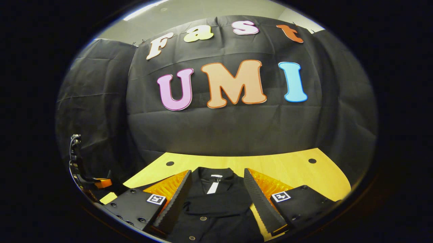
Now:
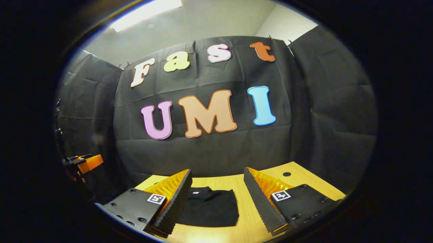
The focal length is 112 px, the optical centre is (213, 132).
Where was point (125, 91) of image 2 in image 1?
[140, 64]
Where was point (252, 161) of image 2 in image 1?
[280, 140]
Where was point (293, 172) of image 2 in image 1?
[318, 160]
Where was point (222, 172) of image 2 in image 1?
[245, 150]
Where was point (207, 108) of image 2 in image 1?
[234, 77]
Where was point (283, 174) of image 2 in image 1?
[309, 160]
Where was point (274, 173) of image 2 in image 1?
[298, 160]
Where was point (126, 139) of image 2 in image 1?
[139, 113]
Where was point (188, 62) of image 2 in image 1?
[211, 34]
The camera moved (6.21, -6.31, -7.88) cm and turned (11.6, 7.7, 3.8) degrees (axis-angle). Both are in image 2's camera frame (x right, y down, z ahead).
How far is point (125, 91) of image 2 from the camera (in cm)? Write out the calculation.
Match in image 1: (140, 64)
Lens distortion: too large to triangulate
Depth ≈ 75.0 cm
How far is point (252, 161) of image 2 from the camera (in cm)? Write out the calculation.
Match in image 1: (280, 140)
Lens distortion: too large to triangulate
Depth ≈ 70.5 cm
